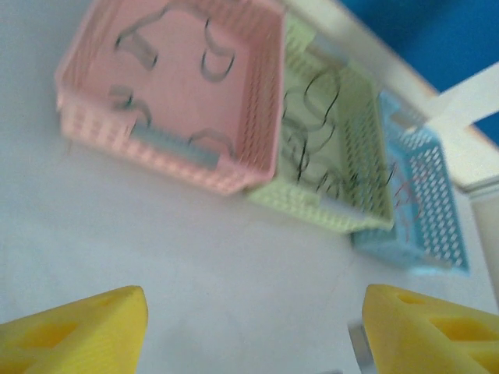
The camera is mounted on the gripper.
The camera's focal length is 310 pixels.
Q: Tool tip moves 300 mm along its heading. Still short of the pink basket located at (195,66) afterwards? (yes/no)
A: yes
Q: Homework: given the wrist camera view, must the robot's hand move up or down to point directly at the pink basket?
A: Up, in the camera frame.
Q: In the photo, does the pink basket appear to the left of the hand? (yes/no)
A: yes
